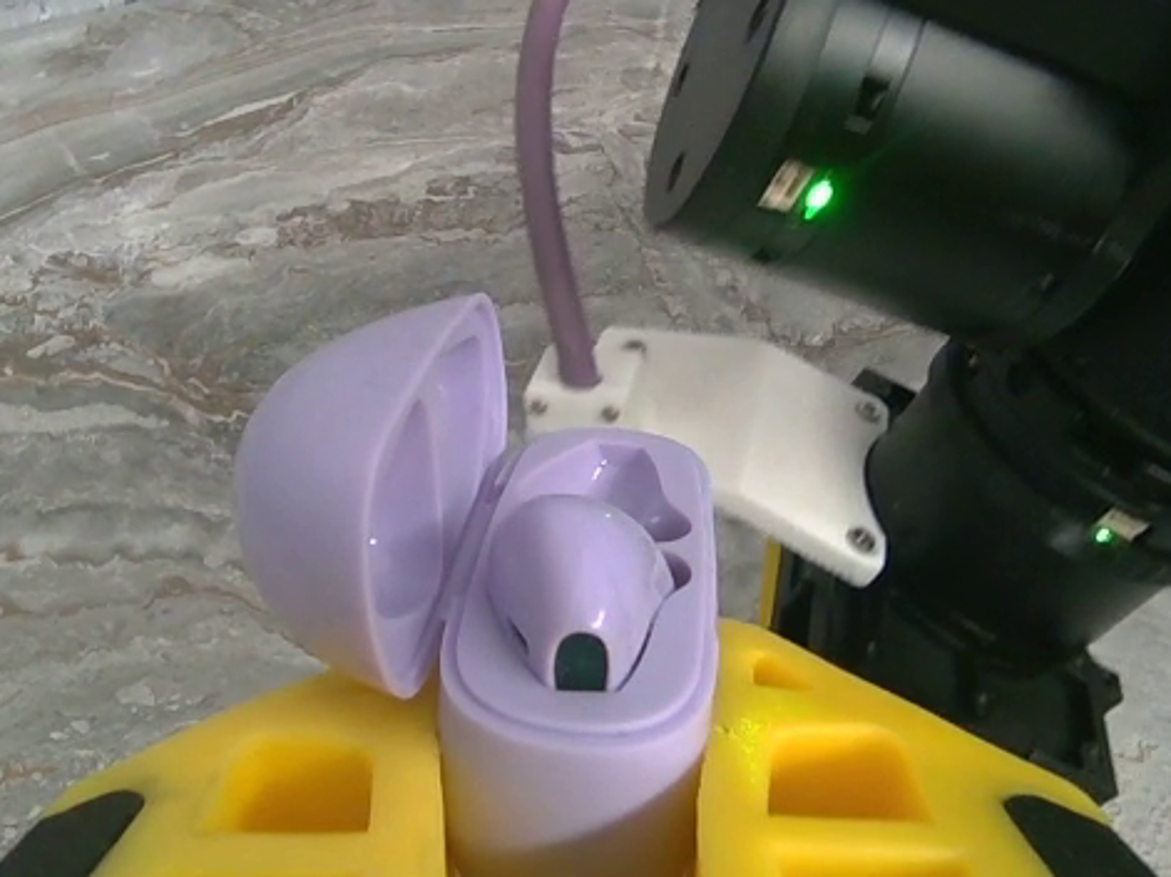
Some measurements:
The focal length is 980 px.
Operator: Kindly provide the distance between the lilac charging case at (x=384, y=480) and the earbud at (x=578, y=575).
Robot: About 0.015 m, straight-line.
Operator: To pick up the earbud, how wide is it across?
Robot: Something like 0.013 m.
